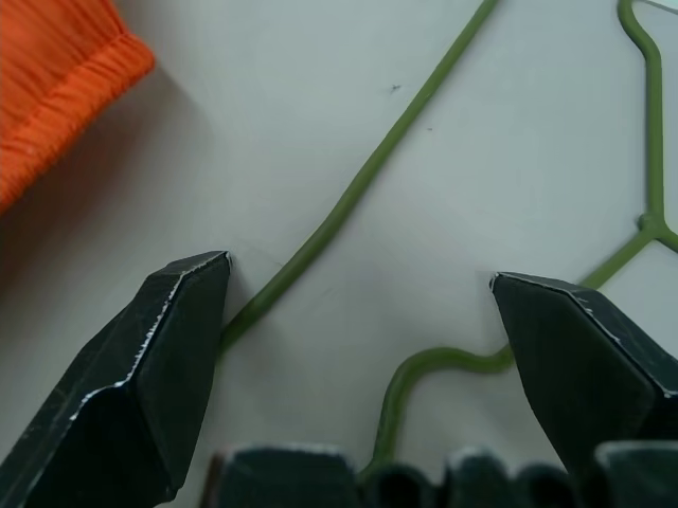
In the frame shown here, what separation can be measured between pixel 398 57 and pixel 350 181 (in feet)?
0.149

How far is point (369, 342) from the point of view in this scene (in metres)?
0.100

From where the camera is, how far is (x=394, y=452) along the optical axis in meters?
0.092

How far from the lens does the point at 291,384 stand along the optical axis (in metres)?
0.095

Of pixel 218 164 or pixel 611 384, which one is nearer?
pixel 611 384

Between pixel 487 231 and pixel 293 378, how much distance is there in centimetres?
6.5

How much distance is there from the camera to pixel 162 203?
10.4 centimetres

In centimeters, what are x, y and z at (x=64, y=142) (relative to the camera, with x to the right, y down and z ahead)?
(-5.5, -2.3, 8.4)

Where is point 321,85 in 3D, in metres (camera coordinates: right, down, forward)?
(-0.004, -0.049, 0.120)

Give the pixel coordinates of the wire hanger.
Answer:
(350, 191)

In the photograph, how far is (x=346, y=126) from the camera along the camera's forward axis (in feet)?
0.385

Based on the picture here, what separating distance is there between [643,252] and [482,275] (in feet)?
0.156

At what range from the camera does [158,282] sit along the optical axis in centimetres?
7.2

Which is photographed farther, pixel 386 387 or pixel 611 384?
pixel 386 387

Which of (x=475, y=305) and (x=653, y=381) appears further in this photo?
(x=475, y=305)

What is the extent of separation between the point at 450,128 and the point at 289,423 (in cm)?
9.2

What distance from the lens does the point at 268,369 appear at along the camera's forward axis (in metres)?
0.095

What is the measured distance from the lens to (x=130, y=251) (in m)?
0.099
